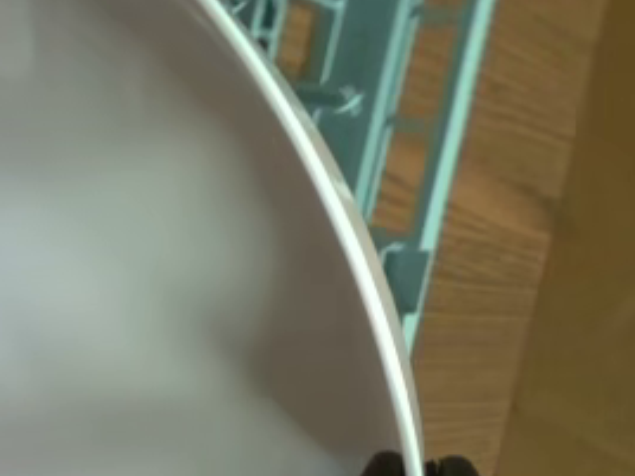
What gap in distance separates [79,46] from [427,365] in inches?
16.52

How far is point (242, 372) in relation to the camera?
0.129 metres

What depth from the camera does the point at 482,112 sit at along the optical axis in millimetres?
494

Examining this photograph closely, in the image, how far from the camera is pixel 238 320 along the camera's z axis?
12.8 centimetres

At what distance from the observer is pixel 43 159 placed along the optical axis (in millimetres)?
135

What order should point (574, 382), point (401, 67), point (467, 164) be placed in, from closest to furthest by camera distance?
point (401, 67) < point (467, 164) < point (574, 382)

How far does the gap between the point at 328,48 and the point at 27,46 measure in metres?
0.268

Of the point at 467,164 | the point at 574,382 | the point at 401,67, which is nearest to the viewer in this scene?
the point at 401,67

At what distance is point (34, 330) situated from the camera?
144 mm

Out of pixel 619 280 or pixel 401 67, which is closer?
pixel 401 67

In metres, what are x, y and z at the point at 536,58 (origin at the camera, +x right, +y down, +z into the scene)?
(0.154, -0.126, 0.519)

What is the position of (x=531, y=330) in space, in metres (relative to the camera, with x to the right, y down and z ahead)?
(0.166, 0.071, 0.580)

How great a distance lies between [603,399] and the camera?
533 mm

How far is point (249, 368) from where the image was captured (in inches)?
5.05

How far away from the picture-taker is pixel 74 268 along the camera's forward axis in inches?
5.49

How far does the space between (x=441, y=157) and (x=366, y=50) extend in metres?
0.072

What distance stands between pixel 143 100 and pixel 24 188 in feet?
0.099

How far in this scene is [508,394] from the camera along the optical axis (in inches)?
22.99

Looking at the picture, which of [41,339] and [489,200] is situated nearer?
[41,339]

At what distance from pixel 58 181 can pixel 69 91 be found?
16 millimetres

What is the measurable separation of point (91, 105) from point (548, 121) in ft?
1.531

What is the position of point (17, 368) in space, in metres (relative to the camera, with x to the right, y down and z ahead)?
(-0.053, 0.023, 0.147)

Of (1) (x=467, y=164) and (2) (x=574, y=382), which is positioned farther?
(2) (x=574, y=382)
